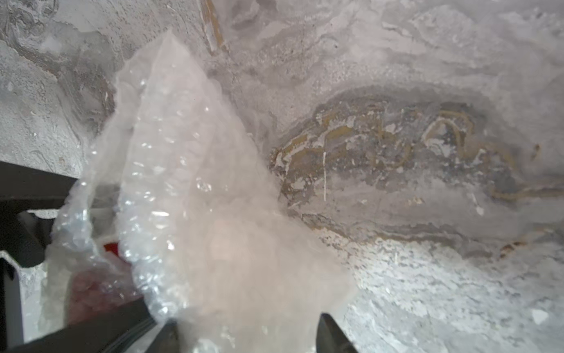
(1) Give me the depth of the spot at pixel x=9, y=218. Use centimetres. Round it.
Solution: ~10 cm
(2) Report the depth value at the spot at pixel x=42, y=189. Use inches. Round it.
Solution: ~4 in
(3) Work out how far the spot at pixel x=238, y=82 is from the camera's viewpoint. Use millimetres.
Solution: ~180 mm
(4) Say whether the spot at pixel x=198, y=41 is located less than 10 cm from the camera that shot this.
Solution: No
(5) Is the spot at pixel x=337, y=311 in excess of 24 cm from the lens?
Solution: No
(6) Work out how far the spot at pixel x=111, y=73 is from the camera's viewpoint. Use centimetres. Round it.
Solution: ~22 cm
